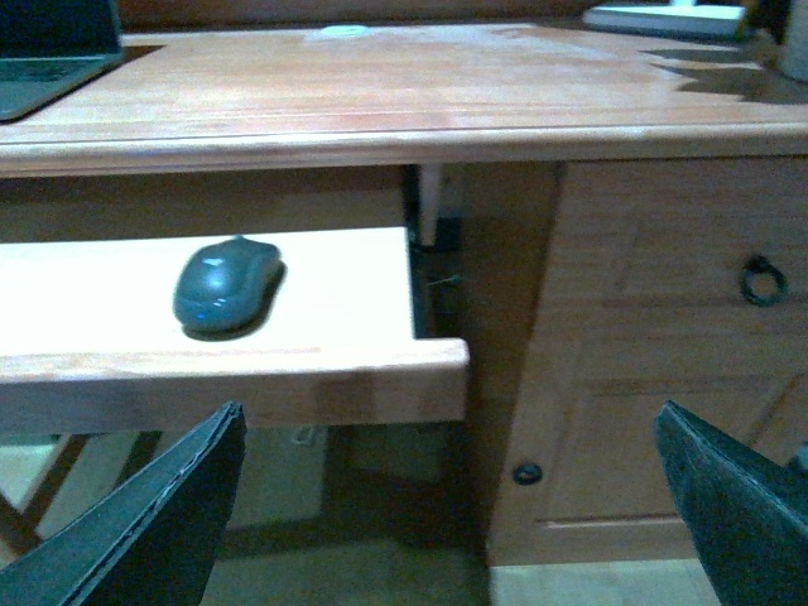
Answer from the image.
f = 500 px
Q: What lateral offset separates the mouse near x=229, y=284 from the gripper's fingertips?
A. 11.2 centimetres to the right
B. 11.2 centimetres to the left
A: B
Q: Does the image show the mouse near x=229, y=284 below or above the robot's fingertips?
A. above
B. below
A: A
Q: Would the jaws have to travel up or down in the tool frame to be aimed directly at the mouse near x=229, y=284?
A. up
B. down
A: B
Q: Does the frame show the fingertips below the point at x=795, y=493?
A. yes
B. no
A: B
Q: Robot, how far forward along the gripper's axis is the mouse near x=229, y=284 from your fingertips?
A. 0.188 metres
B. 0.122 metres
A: A
